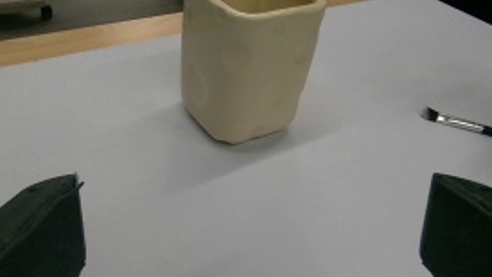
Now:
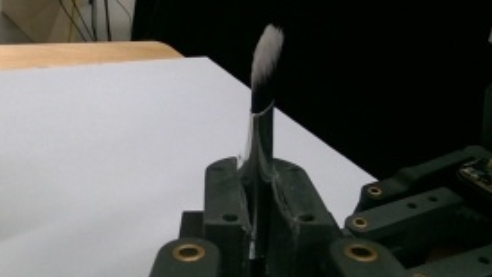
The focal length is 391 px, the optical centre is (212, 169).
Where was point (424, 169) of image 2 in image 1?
moved
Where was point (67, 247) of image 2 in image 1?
[375, 140]
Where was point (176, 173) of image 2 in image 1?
[437, 90]
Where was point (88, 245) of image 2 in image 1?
[390, 140]
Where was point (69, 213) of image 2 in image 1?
[365, 118]
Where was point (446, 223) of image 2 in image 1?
out of view
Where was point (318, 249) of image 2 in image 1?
on the gripper
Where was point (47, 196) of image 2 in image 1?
[344, 107]
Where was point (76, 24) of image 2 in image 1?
out of view
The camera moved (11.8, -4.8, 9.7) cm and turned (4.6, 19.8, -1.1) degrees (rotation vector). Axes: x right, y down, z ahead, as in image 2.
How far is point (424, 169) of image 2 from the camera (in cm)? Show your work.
In image 1: it moved, so can't triangulate
Estimated depth ≈ 15.6 cm
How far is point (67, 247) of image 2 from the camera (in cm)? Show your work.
In image 1: (375, 140)
Lens distortion: small
With the camera's turn undone = (375, 140) rotated by (-4.6, -19.8, 1.1) degrees = (231, 174)
Shift in x = 231 − 67 = 164 px
Pixels from centre = 231 − 212 = 19 px
Depth = (focal length × move right − pixels from centre × move ahead) ÷ shift = (391 × 11.8 − 19 × 9.7) ÷ 164 = (4613.8 − 184.3) ÷ 164 = 4429.5 ÷ 164 = 27.0 cm
